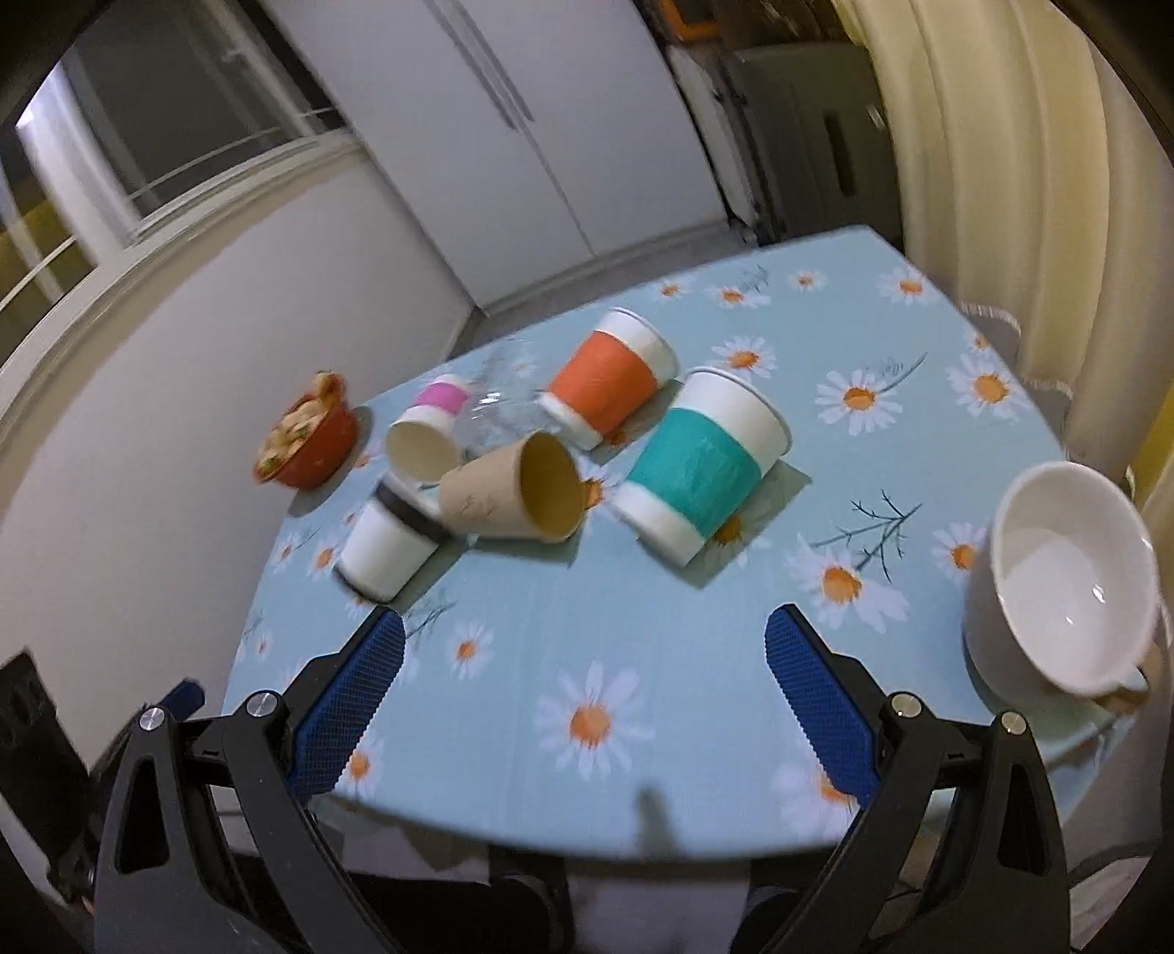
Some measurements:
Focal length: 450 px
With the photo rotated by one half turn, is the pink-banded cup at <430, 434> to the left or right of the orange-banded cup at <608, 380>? Right.
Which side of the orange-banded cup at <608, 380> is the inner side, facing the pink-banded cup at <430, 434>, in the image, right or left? Left.
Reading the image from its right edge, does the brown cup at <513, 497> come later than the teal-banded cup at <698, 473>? Yes.
